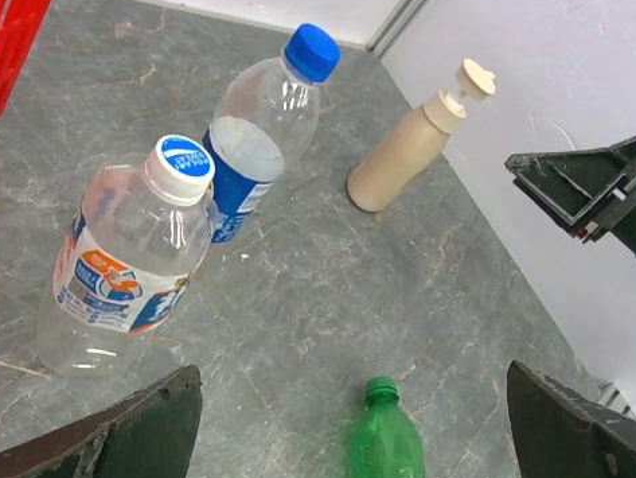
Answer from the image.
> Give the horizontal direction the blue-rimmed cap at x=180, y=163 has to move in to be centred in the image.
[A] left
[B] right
[B]
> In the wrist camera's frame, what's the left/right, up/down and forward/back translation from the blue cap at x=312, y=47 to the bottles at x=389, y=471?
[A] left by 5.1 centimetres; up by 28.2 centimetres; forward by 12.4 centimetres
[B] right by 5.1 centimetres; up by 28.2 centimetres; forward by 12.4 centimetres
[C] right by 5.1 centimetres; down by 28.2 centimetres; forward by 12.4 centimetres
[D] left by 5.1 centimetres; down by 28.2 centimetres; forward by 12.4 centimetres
[C]
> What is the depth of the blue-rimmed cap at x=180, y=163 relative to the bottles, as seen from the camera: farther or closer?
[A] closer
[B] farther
[A]
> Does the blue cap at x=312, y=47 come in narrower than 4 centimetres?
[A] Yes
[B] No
[A]
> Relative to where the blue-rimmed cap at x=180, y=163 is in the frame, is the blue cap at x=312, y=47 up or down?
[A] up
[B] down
[A]
